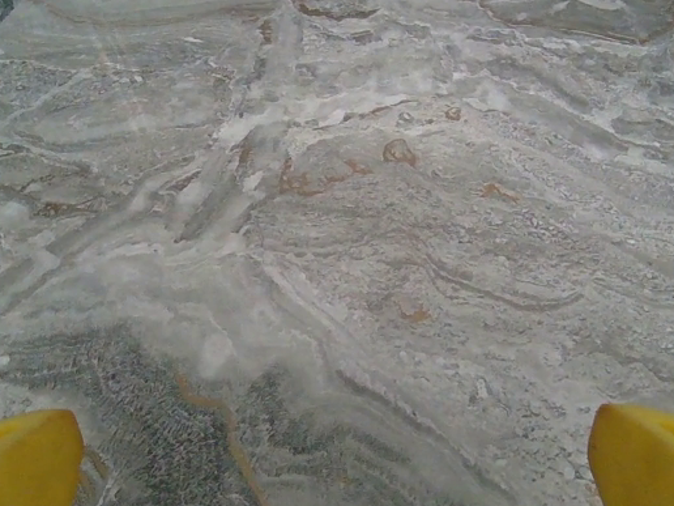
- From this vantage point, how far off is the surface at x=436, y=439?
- Approx. 14.6 cm
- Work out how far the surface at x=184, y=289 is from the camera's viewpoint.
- Approx. 17.9 cm
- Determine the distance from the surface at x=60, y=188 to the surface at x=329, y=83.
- Approx. 12.8 cm
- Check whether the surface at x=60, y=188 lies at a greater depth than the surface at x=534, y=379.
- Yep
